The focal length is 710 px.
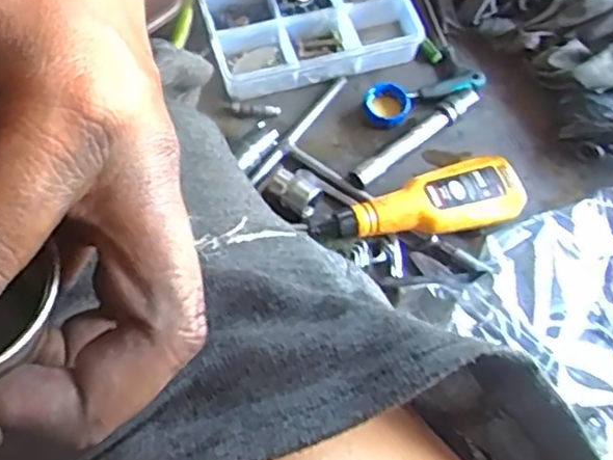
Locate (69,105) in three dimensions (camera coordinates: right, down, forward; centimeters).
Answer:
(-4.9, -2.6, 14.4)

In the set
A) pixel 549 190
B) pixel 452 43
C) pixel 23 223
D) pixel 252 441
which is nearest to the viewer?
pixel 23 223

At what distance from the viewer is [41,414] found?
0.154m

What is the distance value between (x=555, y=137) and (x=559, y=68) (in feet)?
0.215

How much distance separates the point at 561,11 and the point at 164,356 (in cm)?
62.1

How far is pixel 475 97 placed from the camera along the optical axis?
0.658 metres

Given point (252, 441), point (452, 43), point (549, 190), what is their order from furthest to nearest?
1. point (452, 43)
2. point (549, 190)
3. point (252, 441)

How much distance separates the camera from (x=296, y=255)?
0.262m

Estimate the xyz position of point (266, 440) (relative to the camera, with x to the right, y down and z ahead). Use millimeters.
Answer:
(-11, 58, 197)

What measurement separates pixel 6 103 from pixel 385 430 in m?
0.149

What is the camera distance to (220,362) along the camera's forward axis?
0.211 metres

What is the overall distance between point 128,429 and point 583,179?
54.8 centimetres

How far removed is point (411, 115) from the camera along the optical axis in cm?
67.1

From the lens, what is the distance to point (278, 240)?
260 mm

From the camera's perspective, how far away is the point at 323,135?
2.163ft

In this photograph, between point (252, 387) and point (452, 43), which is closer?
point (252, 387)

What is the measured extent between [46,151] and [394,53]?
570mm

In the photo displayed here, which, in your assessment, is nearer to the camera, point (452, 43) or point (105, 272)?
point (105, 272)

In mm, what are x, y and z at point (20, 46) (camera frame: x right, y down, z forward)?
(-59, -38, 146)

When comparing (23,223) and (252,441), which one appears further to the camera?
(252,441)

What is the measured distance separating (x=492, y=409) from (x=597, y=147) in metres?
0.486

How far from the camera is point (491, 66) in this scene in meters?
0.697

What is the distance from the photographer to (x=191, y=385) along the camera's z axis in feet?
0.685
